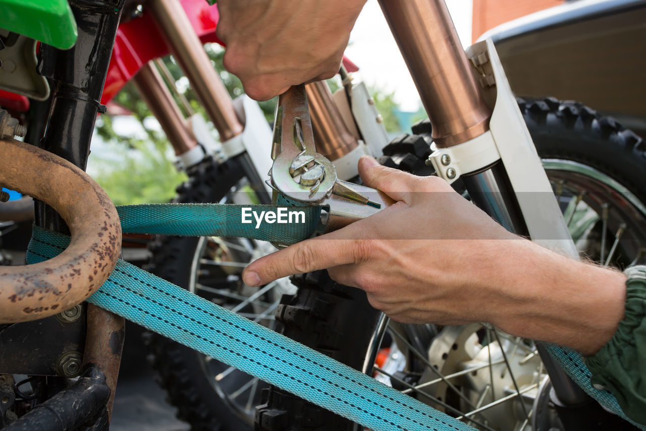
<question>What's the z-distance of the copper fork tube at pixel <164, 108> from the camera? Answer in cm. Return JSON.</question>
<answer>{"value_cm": 145.2}</answer>
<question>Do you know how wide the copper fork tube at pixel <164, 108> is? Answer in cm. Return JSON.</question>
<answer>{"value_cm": 4.6}</answer>
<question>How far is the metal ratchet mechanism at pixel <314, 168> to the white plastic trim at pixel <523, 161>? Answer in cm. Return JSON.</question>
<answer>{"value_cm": 22.3}</answer>
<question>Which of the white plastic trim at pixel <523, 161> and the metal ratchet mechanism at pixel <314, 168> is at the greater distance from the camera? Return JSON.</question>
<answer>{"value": "white plastic trim"}</answer>
